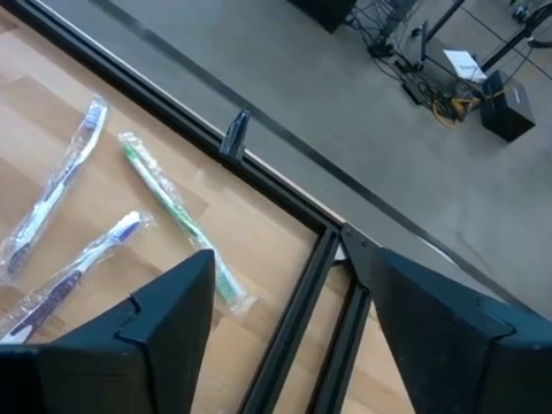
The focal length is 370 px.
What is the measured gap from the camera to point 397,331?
91 mm

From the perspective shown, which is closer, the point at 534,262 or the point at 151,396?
the point at 151,396

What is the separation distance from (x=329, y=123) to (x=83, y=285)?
6.151 feet

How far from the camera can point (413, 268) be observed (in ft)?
0.293

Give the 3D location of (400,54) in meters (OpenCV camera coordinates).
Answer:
(0.929, -1.135, 2.793)

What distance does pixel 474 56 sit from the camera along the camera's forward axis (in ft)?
10.361

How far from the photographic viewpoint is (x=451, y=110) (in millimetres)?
2662

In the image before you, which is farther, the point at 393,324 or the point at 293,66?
the point at 293,66

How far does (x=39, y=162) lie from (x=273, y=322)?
9.98 inches

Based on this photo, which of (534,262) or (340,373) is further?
(534,262)

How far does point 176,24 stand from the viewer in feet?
6.187

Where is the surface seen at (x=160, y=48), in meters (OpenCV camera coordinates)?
(-0.548, -0.750, 1.749)

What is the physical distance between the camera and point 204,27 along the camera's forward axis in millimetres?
1974

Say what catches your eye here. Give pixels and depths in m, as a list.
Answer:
- black frame rail (270, 188): 0.411 m

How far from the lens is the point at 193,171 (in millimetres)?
392

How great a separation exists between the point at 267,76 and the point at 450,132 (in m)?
1.356

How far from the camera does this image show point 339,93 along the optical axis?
222.1 cm

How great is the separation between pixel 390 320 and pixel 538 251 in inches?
105.87
